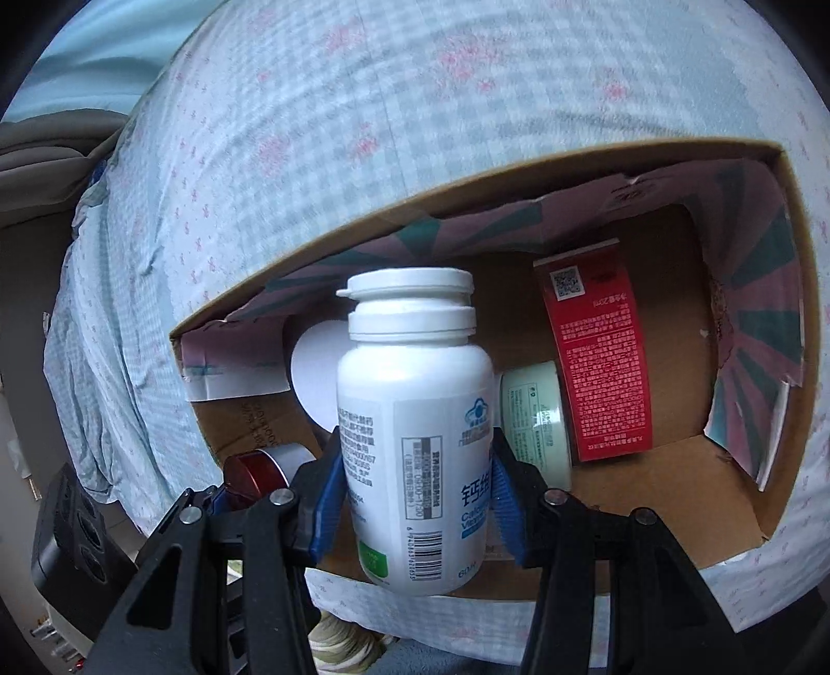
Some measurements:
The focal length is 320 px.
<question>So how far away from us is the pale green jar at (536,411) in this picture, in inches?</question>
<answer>Roughly 4.9 in.</answer>
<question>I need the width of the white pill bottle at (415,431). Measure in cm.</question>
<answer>Roughly 4.6 cm.</answer>
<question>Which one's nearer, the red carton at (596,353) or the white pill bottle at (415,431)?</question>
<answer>The white pill bottle.</answer>
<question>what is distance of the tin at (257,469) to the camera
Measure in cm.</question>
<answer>Roughly 13.3 cm.</answer>
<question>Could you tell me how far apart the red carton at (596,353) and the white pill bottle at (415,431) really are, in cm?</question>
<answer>Roughly 9.1 cm.</answer>
